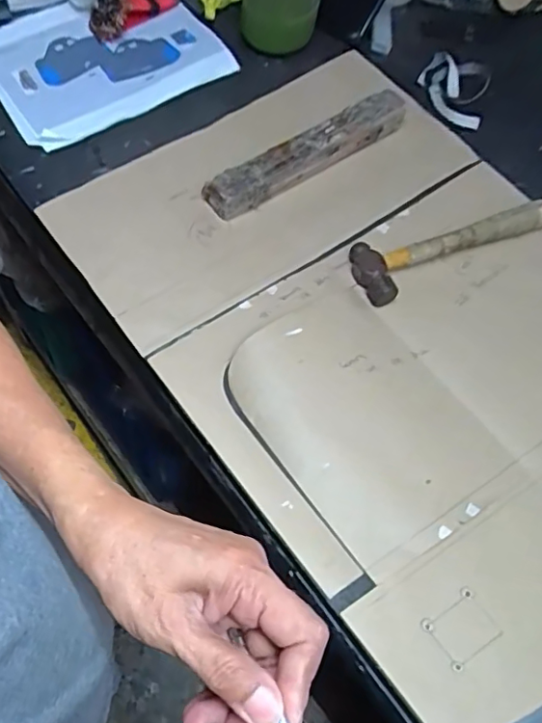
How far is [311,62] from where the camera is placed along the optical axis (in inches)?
33.42

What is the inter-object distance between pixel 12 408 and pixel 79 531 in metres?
0.093

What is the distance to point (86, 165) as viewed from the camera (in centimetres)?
72.1

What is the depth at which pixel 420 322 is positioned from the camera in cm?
64.5

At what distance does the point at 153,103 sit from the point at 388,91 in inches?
11.39

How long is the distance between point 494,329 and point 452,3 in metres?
0.532

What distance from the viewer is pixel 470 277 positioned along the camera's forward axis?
0.690 meters

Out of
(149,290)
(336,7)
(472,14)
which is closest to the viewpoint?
(149,290)

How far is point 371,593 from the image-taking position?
1.568 feet

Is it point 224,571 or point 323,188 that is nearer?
point 224,571

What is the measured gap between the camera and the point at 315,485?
1.719 feet

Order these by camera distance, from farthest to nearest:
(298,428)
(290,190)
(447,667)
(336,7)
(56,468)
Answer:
(336,7)
(290,190)
(298,428)
(447,667)
(56,468)

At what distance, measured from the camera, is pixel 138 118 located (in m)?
0.772

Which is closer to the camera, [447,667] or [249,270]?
[447,667]

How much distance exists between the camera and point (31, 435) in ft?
0.953

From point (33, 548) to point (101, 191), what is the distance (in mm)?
505

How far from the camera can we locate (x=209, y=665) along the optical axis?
21.0 cm

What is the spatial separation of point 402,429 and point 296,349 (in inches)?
5.11

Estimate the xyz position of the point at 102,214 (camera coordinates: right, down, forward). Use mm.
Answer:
(-201, -158, 676)

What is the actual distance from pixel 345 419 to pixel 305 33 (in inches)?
21.58

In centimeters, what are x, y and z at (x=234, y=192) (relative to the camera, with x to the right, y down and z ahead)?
(-4.9, -17.0, 67.1)

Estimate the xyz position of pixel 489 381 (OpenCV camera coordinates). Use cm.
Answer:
(21.3, 3.3, 61.6)
